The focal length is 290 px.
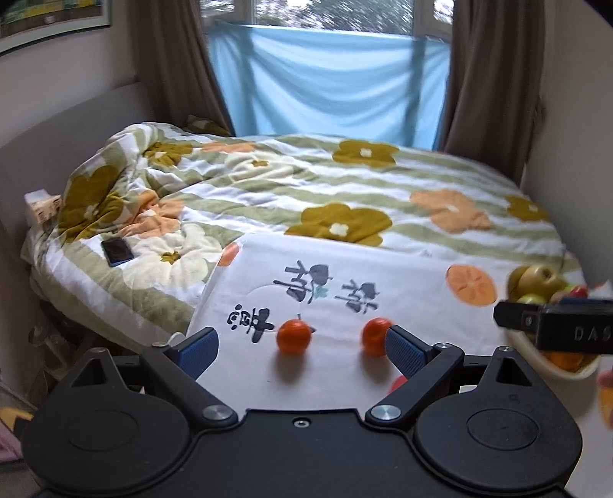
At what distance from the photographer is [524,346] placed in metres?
0.24

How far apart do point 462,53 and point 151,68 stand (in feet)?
5.54

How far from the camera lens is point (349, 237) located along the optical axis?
74.0 centimetres

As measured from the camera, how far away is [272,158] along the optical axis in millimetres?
1089

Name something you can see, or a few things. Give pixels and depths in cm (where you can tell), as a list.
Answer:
- phone (116,251): 70.3 cm
- tissue box (43,204)
- white printed cloth (383,268): 38.5 cm
- flowered quilt (345,183): 95.3 cm

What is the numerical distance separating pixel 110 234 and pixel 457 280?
3.041 ft

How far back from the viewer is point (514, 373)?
0.246 feet

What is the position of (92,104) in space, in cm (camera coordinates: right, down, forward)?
(-96.6, -74.3, 89.1)

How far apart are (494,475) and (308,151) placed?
4.086ft

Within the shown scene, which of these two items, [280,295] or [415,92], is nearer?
[280,295]

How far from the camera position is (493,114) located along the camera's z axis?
1077 millimetres

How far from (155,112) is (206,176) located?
2.769ft

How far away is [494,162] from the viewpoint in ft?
4.06

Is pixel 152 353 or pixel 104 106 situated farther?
pixel 104 106

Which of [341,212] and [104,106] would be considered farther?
[104,106]

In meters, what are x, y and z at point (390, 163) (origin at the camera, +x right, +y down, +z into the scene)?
(0.362, -0.414, 1.068)

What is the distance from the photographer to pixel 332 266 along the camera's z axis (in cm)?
38.8

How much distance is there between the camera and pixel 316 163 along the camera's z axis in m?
1.09
